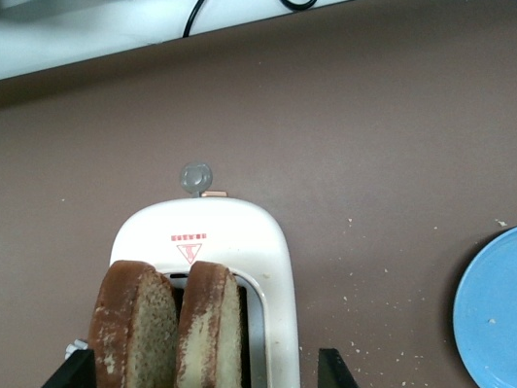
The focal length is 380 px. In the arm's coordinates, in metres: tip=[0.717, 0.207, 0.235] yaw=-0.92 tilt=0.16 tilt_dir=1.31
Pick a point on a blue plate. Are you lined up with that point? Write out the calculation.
Blue plate: pixel (497, 299)
Where the gripper would land: (208, 356)
Gap right in the picture ≈ 0.254 m
Gap up in the picture ≈ -0.023 m (measured parallel to the ground, though from here the point appears above the landing spot)
Picture right, in the arm's axes = (cos(yaw), sin(yaw)) = (cos(-0.92), sin(-0.92)) = (0.606, -0.796)
Picture up, in the arm's axes = (-sin(yaw), cos(yaw)) = (0.796, 0.606)
Move = gap right * picture right + gap up * picture up = 0.254 * (0.606, -0.796) + (-0.023) * (0.796, 0.606) = (0.136, -0.216) m
Goal = tip + move = (0.717, 0.207) + (0.136, -0.216) = (0.853, -0.009) m
Length of the move = sqrt(0.136^2 + (-0.216)^2) = 0.255 m
Lined up (within 0.02 m)? 0.255 >= 0.02, so no
